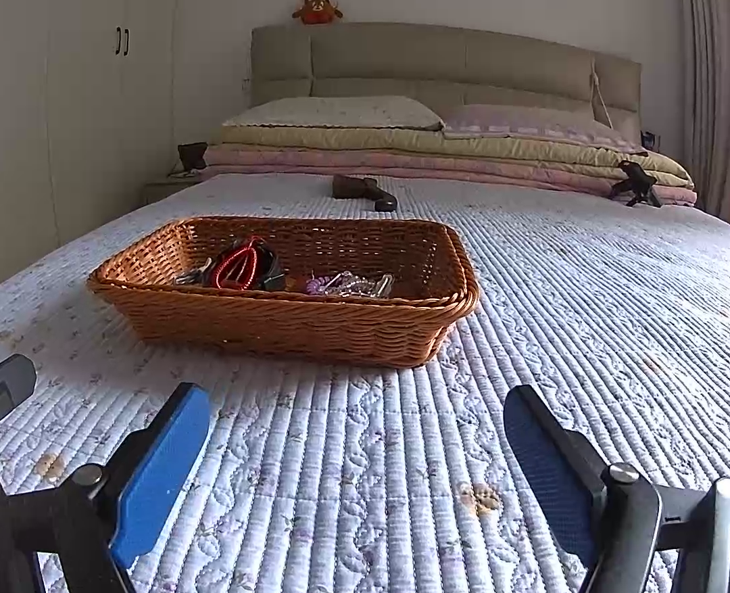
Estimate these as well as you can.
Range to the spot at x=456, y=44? 1.55 m.
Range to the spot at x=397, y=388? 0.27 m.
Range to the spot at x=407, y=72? 1.60 m.
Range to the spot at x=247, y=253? 0.33 m.
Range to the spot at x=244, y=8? 1.63 m.
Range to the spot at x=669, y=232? 0.76 m.
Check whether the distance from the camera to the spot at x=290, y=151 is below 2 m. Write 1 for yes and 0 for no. 1
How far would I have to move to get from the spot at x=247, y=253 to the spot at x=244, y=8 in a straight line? 1.96 m.
